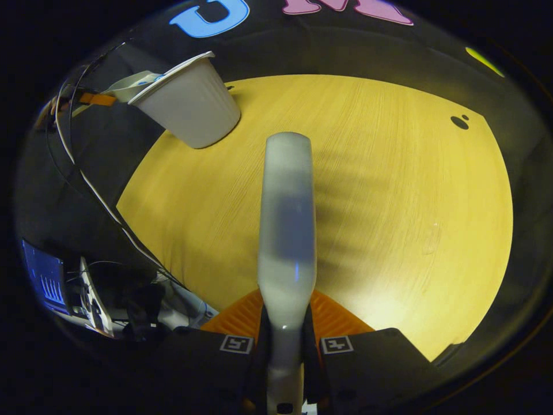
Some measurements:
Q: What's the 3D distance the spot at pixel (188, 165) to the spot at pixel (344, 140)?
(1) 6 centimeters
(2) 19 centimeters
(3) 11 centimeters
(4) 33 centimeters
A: (4)
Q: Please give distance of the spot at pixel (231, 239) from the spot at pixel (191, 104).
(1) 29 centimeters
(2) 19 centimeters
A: (1)
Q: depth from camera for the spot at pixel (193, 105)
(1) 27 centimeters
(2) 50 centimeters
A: (1)
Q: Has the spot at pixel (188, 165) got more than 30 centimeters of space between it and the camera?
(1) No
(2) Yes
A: (2)
